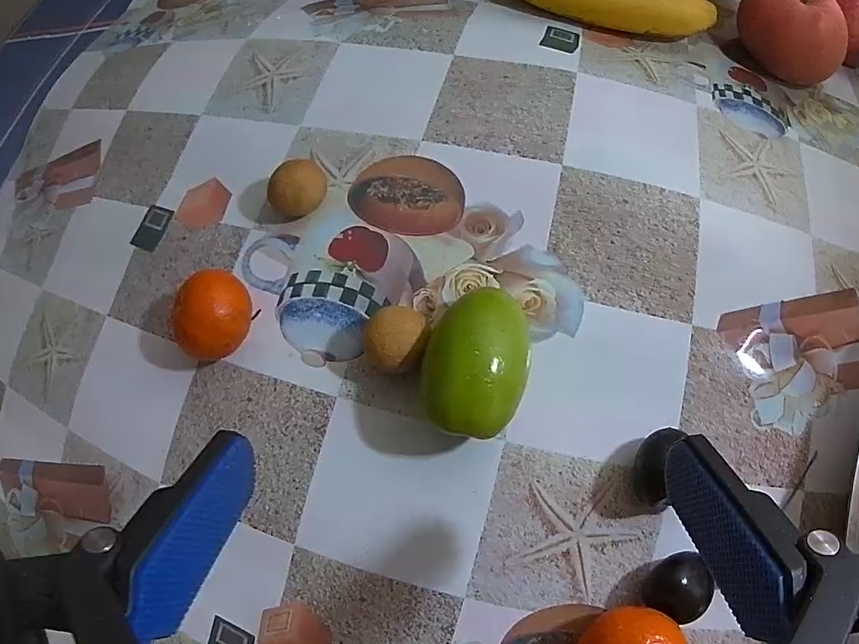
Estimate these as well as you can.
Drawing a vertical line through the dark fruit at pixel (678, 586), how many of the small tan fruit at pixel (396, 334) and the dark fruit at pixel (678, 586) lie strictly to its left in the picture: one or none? one
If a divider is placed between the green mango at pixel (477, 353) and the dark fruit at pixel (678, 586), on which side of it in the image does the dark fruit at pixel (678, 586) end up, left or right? right
